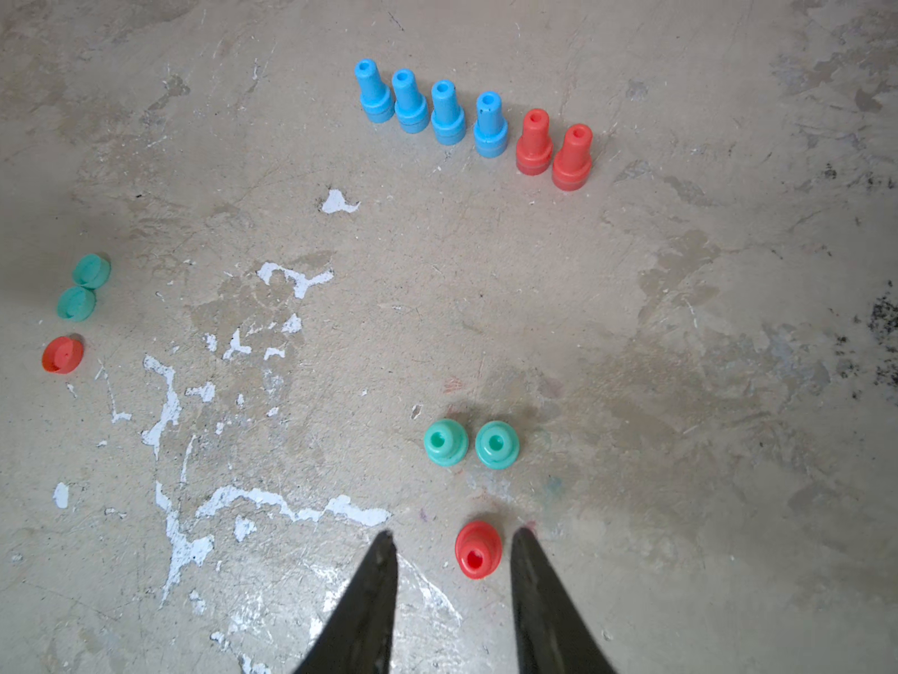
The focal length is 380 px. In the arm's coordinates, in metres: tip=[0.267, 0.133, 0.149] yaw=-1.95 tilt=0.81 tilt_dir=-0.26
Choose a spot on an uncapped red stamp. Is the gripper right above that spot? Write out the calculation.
Uncapped red stamp: at (477, 551)
Spot straight below the gripper: (483, 510)
Error right in the picture ≈ -0.001 m
Error up in the picture ≈ -0.016 m
Picture right, in the arm's axes = (cos(yaw), sin(yaw)) = (cos(-1.95), sin(-1.95)) = (-0.370, -0.929)
Picture up, in the arm's axes = (-sin(yaw), cos(yaw)) = (0.929, -0.370)
Move = error right × picture right + error up × picture up = -0.001 × (-0.370, -0.929) + (-0.016) × (0.929, -0.370) = (-0.014, 0.007) m
New position = tip + move = (0.267, 0.133) + (-0.014, 0.007) = (0.253, 0.140) m
Distance to move = √((-0.014)² + 0.007²) = 0.016 m
Lined up (within 0.02 m)? 0.016 < 0.02, so yes
